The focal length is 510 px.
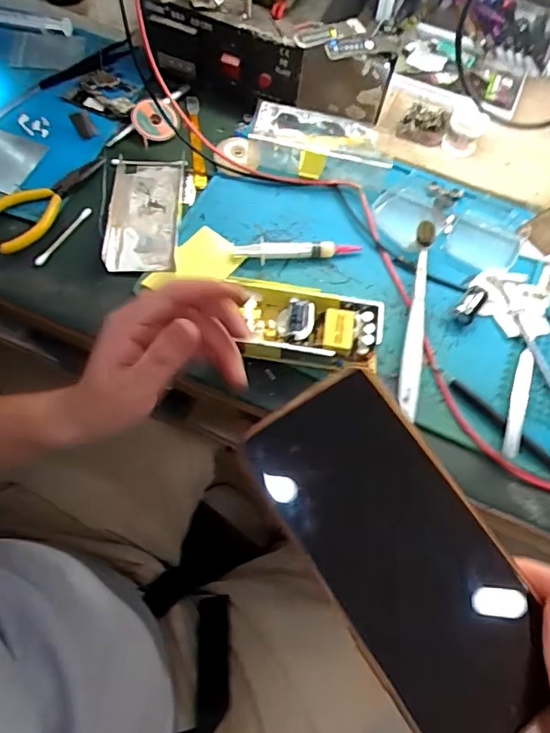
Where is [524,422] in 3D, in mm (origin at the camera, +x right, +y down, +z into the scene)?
(196, 44, 400)

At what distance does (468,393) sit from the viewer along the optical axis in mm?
405

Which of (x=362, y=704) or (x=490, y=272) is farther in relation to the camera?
(x=362, y=704)

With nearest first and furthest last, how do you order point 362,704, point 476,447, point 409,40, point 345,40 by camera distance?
point 476,447
point 345,40
point 362,704
point 409,40

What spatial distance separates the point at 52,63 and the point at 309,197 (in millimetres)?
314

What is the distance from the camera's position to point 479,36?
568mm

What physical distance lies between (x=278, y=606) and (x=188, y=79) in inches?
22.81

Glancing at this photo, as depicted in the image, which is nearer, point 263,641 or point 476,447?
point 476,447

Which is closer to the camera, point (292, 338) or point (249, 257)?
point (292, 338)

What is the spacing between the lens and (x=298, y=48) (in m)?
0.445

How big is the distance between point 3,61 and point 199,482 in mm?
513

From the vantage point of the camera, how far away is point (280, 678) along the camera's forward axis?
53.3 cm

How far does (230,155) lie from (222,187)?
31 mm

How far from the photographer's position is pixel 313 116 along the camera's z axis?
0.483m

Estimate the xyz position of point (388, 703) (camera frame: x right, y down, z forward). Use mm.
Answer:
(117, 348, 526)

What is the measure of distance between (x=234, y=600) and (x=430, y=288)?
16.07 inches

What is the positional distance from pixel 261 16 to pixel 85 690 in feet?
1.845

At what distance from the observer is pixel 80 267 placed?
0.440m

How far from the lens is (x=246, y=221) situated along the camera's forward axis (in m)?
0.472

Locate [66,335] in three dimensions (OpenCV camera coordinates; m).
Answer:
(-0.184, -0.027, 0.448)

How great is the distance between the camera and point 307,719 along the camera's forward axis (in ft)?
1.683

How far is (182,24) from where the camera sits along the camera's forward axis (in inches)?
18.59

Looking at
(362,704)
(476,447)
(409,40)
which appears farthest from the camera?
(409,40)
